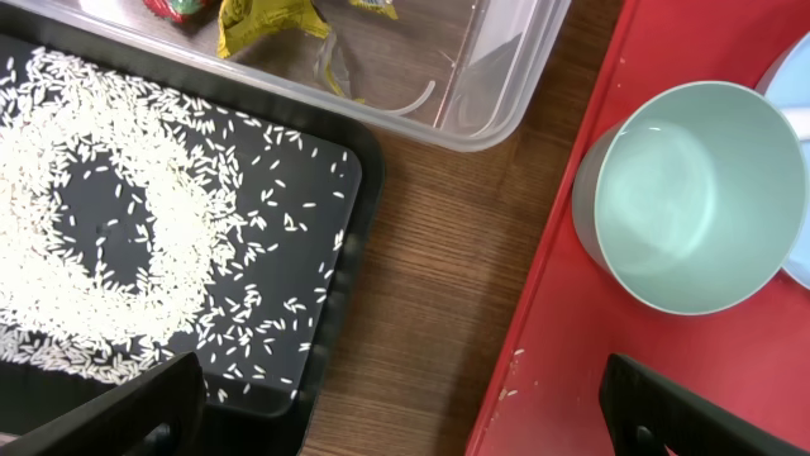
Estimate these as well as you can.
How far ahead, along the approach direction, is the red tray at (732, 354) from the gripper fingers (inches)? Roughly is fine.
5 in
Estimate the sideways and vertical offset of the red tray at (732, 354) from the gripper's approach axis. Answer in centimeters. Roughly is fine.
right: 22 cm / down: 12 cm
